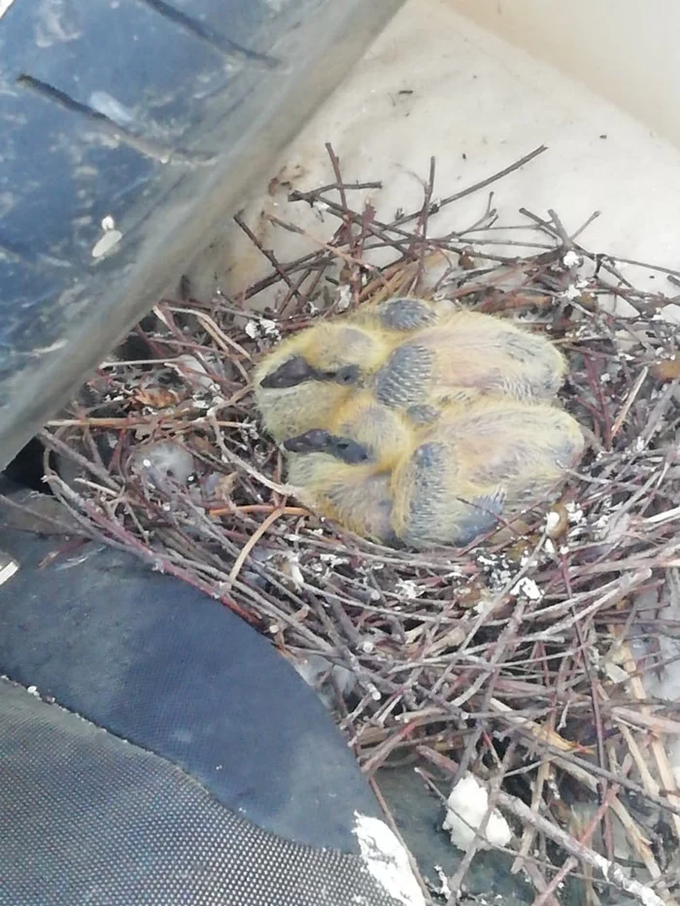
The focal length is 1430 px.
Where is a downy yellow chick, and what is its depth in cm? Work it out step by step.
Pixel: (400, 364)
Edges: (255, 379), (555, 350)
Size in the image = √((555 − 255)² + (379 − 350)²) = 301 px
Actual size ≈ 10.2 cm
Distance from the camera = focal length × actual size / size in the image = 1430 × 10.2 / 301 = 48.5 cm
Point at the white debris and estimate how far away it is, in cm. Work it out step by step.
Pixel: (473, 816)
Edges: (454, 787), (493, 845)
Size in the image = √((493 − 454)² + (845 − 787)²) = 70 px
Actual size ≈ 2.1 cm
Distance from the camera = focal length × actual size / size in the image = 1430 × 2.1 / 70 = 42.9 cm
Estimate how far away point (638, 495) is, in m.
0.458
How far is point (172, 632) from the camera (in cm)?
41.6
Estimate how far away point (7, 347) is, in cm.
36.2
